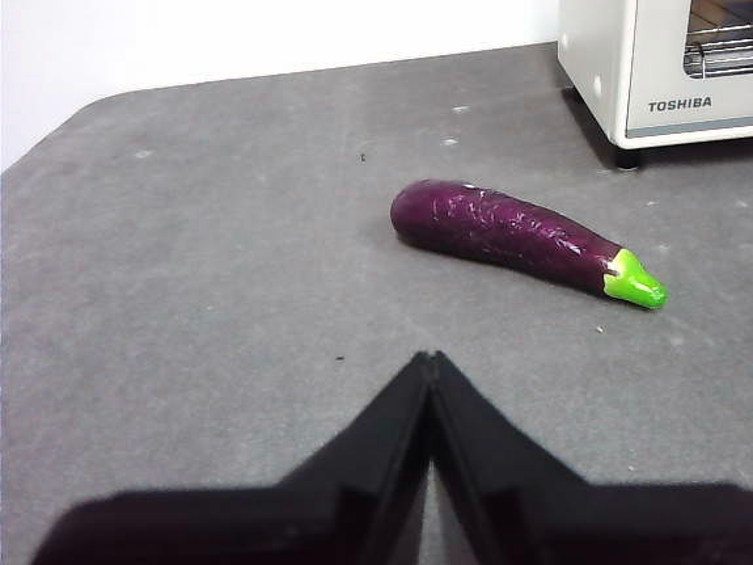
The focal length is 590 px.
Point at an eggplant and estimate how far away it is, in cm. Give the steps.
Pixel: (459, 218)
Opposite edges: (394, 201), (643, 268)
Span in the image = √((643 - 394)² + (268 - 201)²) = 258 px
Actual span ≈ 15.5 cm
Depth = focal length · actual span / span in the image = 590 · 15.5 / 258 = 35.4 cm
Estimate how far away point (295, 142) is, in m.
0.55
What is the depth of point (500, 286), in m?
0.34
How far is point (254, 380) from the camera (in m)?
0.30
